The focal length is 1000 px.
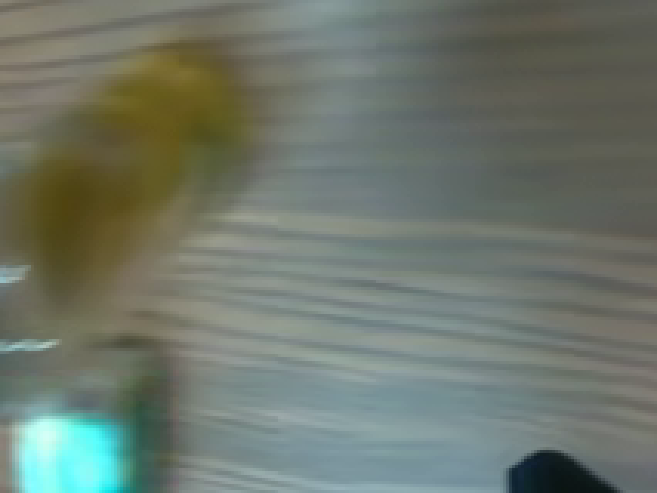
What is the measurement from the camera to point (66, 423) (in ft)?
0.948

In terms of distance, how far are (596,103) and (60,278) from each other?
0.162 m

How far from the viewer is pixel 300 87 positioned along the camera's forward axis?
293mm

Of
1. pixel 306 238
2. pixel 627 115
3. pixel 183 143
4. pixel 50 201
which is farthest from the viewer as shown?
pixel 306 238

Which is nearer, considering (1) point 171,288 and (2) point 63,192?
(2) point 63,192

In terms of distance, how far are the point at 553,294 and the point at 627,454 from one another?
0.053 m

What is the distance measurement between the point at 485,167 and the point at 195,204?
0.084m

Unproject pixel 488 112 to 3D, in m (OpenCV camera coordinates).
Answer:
(0.043, -0.038, 0.287)

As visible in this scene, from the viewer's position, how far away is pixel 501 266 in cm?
30.2

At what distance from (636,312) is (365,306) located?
7.6cm

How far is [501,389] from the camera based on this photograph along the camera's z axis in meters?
0.316

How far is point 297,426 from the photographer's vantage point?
0.332 m

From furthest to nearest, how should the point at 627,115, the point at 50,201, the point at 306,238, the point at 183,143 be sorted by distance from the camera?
the point at 306,238 → the point at 627,115 → the point at 183,143 → the point at 50,201

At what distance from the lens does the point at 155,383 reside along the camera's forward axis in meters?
0.336

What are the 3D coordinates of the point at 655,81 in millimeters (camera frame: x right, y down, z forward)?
(85, -44, 277)

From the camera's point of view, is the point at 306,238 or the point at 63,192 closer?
the point at 63,192

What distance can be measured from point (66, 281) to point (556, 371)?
171 millimetres

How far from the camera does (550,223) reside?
29.5 cm

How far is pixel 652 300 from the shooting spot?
11.74 inches

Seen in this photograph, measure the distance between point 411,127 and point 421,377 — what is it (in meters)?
0.078

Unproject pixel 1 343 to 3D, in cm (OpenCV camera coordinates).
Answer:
(-5.6, 1.7, 16.8)

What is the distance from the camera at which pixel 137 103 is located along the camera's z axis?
9.88 inches

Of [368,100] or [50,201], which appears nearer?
[50,201]
